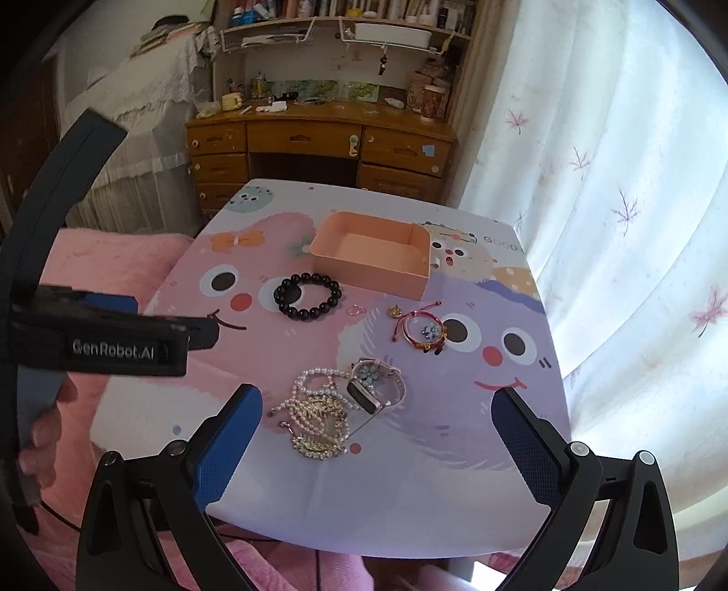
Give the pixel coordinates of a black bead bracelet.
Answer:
[308, 296]

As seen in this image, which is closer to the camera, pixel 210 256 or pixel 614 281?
pixel 614 281

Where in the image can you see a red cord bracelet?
(420, 330)

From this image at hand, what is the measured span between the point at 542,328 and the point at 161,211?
1.619 m

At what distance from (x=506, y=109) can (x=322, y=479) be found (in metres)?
0.814

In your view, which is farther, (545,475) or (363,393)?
(363,393)

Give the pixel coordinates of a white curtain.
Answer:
(614, 181)

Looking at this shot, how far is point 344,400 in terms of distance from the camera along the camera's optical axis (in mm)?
301

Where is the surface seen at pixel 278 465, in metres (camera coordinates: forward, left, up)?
(0.250, 0.104, -0.162)

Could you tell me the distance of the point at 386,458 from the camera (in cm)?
27.3

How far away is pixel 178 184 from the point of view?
1.050 meters

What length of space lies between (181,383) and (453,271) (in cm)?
45.6

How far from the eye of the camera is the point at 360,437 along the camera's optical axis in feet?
0.933

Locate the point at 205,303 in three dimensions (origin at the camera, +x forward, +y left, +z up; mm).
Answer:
(359, 254, 12)

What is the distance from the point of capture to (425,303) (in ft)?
1.368

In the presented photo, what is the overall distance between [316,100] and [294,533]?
149.3 cm

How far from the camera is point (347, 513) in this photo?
229mm

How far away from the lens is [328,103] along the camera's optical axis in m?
1.022

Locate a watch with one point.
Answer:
(377, 389)

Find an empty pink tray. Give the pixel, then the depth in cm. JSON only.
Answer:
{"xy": [412, 280], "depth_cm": 38.6}

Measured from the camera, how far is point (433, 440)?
29.1 centimetres

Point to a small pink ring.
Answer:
(354, 310)
